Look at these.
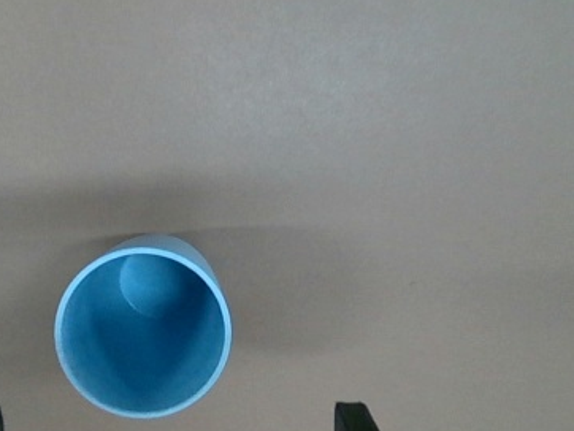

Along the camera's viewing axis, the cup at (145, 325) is 0.351 metres out.
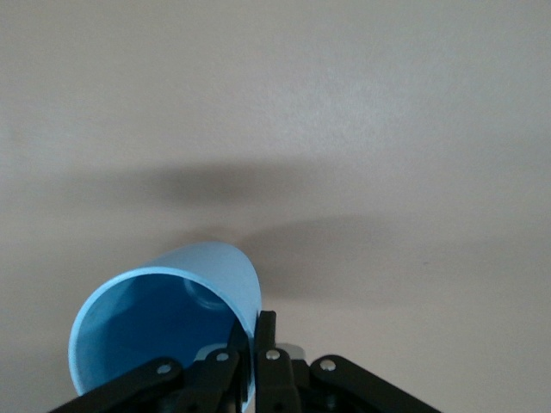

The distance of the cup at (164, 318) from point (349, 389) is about 0.128 metres.
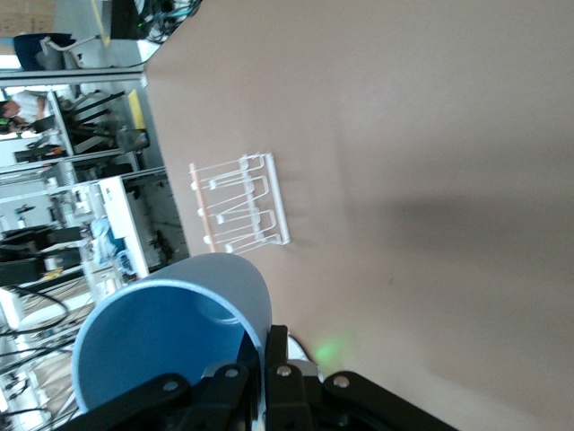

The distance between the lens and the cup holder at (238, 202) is 1.068 metres.
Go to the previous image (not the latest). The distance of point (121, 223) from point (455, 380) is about 0.304 metres.
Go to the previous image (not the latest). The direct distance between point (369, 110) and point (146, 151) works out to 0.167 metres.
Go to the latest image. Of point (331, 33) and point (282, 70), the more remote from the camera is point (282, 70).
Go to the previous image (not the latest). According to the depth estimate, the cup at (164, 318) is 0.190 metres from the camera.
